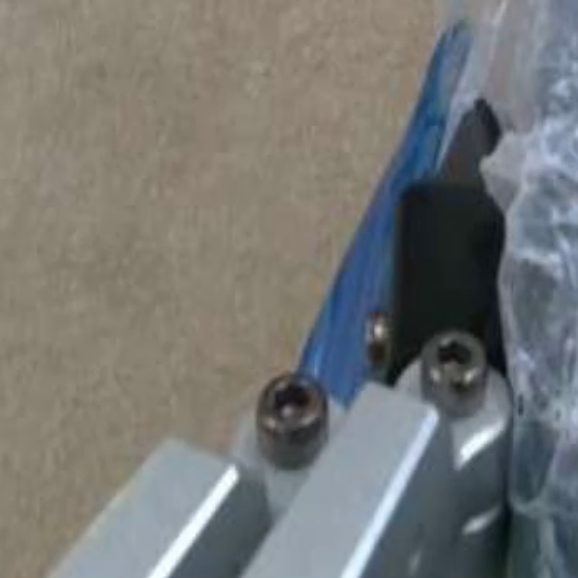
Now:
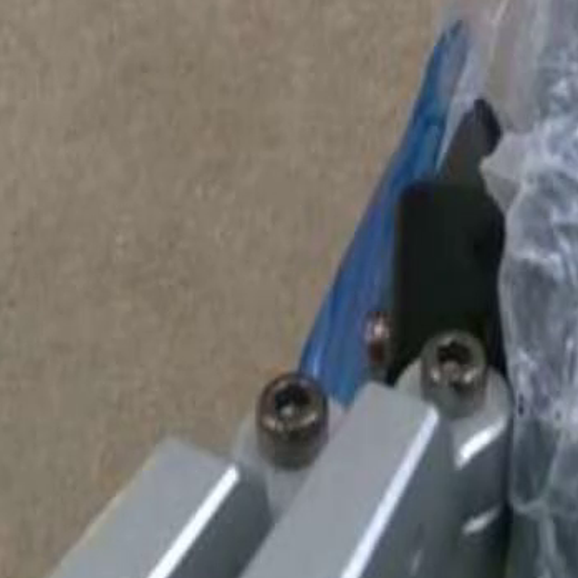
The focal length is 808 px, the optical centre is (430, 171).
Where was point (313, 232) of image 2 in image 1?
[267, 233]
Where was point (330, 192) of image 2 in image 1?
[284, 194]
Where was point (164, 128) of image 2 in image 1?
[120, 132]
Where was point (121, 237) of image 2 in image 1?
[77, 238]
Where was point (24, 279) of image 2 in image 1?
out of view
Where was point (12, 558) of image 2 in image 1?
out of view
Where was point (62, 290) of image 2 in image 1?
[17, 290]
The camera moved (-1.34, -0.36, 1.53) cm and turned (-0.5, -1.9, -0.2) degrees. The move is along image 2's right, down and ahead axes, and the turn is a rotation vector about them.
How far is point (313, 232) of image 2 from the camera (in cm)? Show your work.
Match in image 1: (267, 233)
Lens distortion: small, but non-square pixels can throw off triangulation
Depth ≈ 45.5 cm
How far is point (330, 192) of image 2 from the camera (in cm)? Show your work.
Match in image 1: (284, 194)
Lens distortion: small
Corrected for the turn = (284, 194) rotated by (0.5, 1.9, 0.2) degrees = (311, 186)
Parallax in x = 311 - 330 = -19 px
Pixels from centre = 311 - 430 = -119 px
Depth = (focal length × move right - pixels from centre × move ahead) / parallax = (808 × (-1.34) - (-119) × 1.53) / (-19) = (-1082.72 - (-182.07)) / (-19) = -900.65 / (-19) = 47.4 cm
